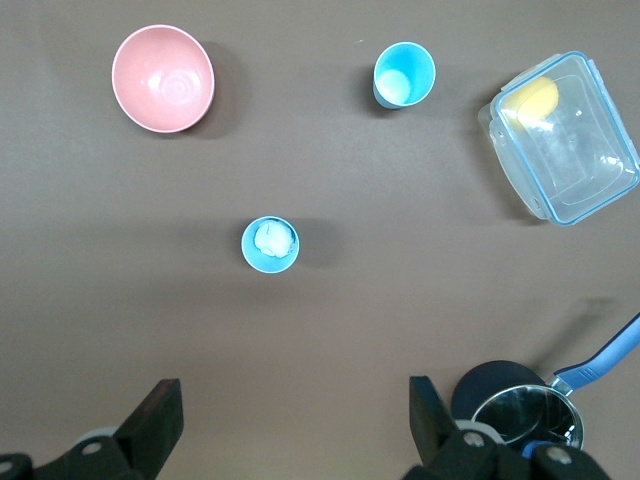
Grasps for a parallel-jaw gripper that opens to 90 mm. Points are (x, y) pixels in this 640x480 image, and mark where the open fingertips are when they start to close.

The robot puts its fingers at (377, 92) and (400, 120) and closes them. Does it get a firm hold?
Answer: No

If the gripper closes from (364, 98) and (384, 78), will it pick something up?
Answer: Yes

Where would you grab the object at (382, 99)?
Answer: [[371, 104], [387, 89]]

